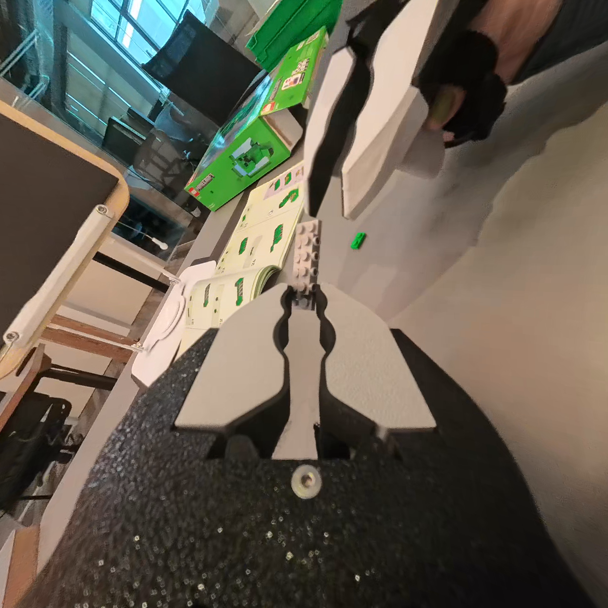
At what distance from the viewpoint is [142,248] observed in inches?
135.98

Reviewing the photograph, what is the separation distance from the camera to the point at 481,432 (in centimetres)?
6.2

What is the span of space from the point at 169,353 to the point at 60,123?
407.9 cm

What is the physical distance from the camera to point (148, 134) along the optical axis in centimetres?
312.1

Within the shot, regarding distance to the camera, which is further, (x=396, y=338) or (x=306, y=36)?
(x=306, y=36)

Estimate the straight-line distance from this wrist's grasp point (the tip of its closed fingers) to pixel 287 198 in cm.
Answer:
27.2

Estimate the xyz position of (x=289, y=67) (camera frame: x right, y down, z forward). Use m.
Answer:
(-0.024, -0.391, 0.422)

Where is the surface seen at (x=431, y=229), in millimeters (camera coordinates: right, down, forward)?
(95, -56, 189)

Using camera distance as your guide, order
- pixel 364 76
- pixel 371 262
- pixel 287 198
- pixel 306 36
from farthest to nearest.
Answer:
1. pixel 306 36
2. pixel 287 198
3. pixel 371 262
4. pixel 364 76

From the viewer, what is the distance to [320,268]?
0.254 metres

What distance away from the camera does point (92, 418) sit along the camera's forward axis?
270.6 centimetres

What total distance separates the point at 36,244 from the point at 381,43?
438 millimetres

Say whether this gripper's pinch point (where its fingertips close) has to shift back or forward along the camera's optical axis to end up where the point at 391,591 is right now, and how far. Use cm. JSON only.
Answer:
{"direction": "back", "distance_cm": 10.6}

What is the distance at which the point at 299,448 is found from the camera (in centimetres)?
18.0

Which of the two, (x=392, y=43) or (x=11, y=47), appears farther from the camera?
(x=11, y=47)

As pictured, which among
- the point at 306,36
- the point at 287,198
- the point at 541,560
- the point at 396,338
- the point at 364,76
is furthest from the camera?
the point at 306,36

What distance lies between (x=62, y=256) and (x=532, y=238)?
1.616 ft

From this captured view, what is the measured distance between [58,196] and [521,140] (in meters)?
0.511

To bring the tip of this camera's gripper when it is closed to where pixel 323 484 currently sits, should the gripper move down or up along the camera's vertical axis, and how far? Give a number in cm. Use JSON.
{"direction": "down", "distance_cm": 4.4}

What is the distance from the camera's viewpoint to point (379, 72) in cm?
11.6

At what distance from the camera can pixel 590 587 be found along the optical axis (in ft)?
0.279

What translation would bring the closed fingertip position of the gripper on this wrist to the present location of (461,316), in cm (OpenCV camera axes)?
(9.2, 1.6, 0.5)

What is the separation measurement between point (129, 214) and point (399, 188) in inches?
160.06

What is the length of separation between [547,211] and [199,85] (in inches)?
55.51

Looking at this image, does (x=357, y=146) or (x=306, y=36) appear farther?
(x=306, y=36)

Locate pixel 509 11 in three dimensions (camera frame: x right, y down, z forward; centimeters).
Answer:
(9.7, -13.8, 12.1)

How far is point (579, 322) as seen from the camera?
115 millimetres
